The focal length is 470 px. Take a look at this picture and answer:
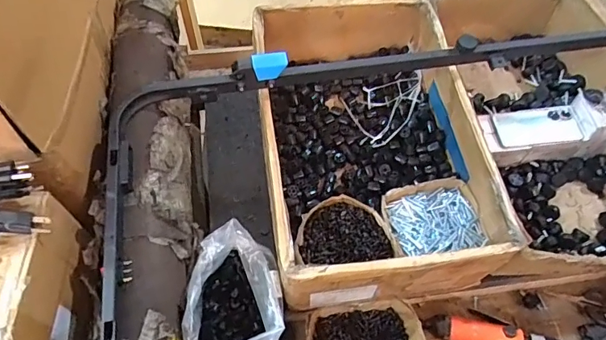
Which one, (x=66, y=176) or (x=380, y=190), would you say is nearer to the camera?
(x=66, y=176)

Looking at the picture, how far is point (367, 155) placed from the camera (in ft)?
2.98

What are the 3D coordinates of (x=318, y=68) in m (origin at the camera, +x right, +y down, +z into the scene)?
(0.032, -0.211, 0.972)

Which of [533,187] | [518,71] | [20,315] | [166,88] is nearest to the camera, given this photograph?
[20,315]

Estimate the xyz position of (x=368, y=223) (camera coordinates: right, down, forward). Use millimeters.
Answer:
(110, 88, 778)

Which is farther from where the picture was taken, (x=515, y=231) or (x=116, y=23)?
(x=116, y=23)

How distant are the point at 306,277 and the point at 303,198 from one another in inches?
9.36

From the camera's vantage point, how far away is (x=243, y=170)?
929 mm

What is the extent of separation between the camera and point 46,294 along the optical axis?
1.932ft

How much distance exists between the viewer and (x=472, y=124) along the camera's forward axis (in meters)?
0.77

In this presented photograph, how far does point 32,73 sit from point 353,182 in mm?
544

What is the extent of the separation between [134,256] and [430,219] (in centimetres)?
47.2

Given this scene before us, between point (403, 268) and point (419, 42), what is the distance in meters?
0.54

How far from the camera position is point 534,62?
1.06 meters

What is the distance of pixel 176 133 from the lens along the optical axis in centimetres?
73.9

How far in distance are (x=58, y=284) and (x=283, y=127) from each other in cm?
47.8

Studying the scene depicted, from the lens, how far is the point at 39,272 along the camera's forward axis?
571 mm

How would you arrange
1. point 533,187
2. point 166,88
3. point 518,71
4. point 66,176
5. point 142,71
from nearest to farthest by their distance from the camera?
point 66,176 < point 166,88 < point 142,71 < point 533,187 < point 518,71

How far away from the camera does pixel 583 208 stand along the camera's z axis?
0.88 meters

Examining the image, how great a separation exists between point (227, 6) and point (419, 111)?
60.06 inches

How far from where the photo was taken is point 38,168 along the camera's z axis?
0.59 meters

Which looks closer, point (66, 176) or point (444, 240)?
point (66, 176)

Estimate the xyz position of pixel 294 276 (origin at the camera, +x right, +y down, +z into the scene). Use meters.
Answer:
(-0.010, 0.141, 0.625)
